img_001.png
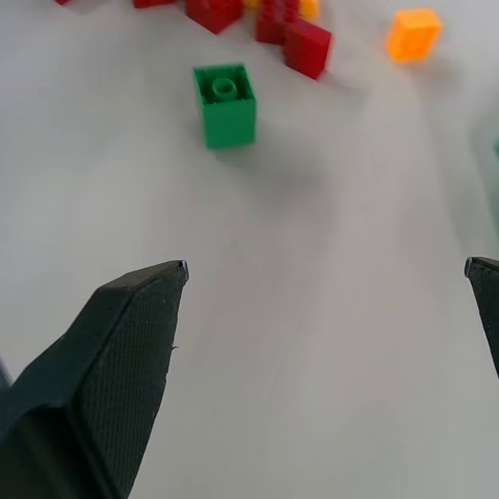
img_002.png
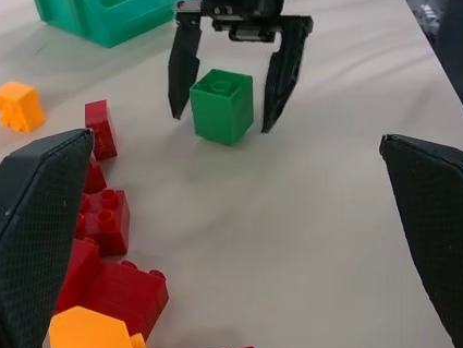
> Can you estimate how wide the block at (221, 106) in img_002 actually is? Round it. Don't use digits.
Four centimetres.
